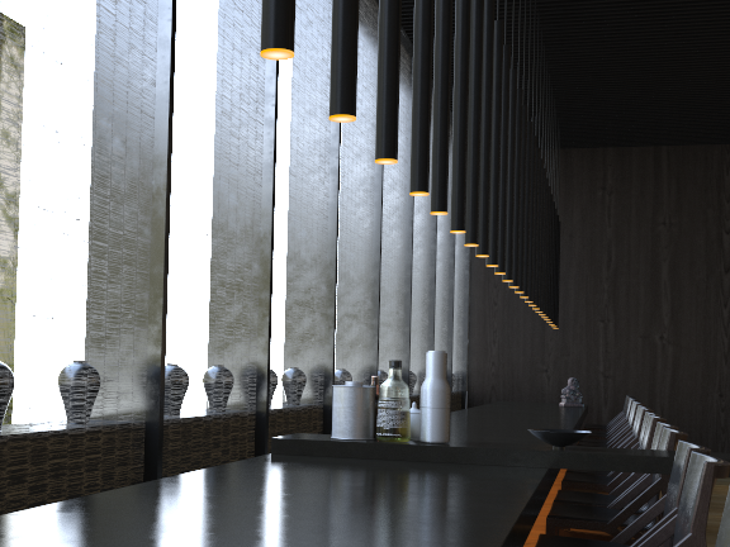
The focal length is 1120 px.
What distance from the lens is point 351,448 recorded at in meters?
4.12

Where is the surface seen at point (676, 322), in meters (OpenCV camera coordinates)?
(3.83, 0.62, 14.27)

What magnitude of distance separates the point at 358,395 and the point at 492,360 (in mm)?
10606

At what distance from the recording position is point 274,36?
77.6 inches

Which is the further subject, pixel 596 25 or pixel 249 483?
pixel 596 25

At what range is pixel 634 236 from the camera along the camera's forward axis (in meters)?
14.5

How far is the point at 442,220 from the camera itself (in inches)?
504

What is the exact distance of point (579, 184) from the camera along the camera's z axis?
14.7m

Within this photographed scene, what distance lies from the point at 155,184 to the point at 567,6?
549cm

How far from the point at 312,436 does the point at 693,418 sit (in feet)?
35.1

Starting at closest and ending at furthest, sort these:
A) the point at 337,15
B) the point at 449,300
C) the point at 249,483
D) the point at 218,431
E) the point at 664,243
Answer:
the point at 337,15, the point at 249,483, the point at 218,431, the point at 449,300, the point at 664,243

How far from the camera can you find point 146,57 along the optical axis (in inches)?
181

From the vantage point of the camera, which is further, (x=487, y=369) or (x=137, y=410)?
(x=487, y=369)

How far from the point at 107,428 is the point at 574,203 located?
11249mm

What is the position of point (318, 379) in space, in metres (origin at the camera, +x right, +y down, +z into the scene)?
(-0.30, 0.69, 7.27)

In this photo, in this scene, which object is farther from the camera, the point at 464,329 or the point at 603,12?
the point at 464,329

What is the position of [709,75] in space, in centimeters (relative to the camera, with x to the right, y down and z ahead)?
(328, -189, 1122)

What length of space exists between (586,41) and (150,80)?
6250mm

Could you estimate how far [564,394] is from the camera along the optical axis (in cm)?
1219

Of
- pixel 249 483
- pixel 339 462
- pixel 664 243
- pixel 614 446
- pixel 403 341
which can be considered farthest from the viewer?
pixel 664 243

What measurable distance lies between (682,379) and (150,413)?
10.9 metres

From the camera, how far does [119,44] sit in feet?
15.2

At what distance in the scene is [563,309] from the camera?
573 inches
